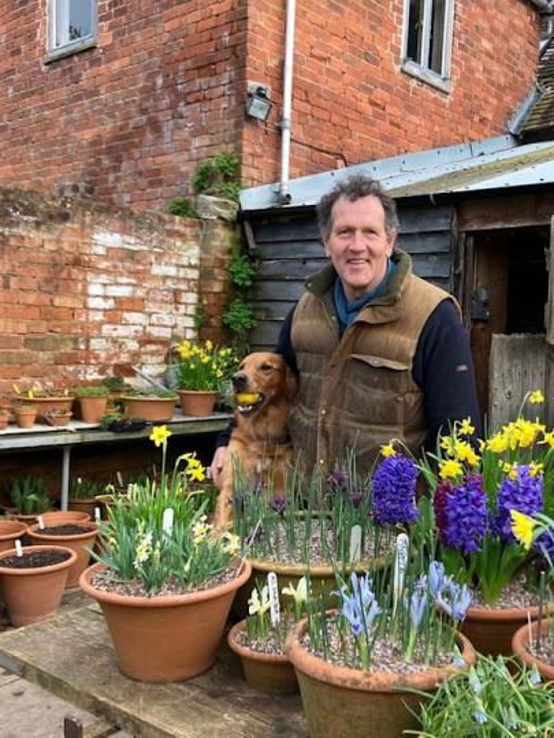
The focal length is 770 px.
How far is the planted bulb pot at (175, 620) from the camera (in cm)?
148.8
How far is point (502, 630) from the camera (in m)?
1.440
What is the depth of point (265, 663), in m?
1.452
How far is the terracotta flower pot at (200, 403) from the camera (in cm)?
615.2
